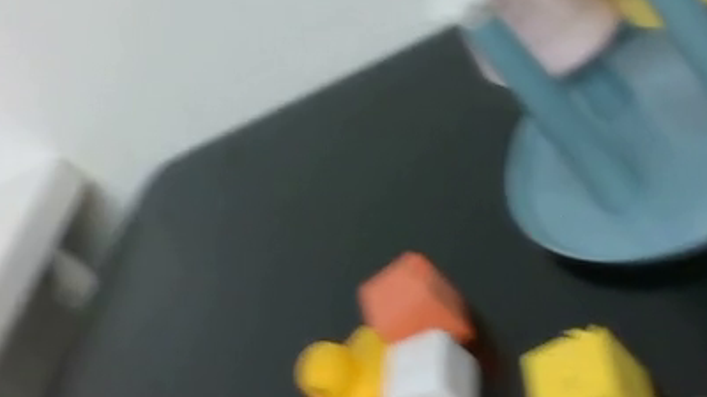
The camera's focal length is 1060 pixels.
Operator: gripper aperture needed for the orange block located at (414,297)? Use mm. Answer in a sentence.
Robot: The true width of the orange block located at (414,297) is 52 millimetres.
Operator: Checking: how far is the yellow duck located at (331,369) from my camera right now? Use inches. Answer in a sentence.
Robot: From where the picture was taken, the yellow duck located at (331,369) is about 20.7 inches away.
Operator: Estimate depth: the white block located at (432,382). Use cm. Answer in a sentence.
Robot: The camera is separated from the white block located at (432,382) by 46.5 centimetres.
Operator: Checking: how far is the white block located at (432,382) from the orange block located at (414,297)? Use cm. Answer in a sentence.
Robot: distance from the white block located at (432,382) to the orange block located at (414,297) is roughly 5.3 centimetres
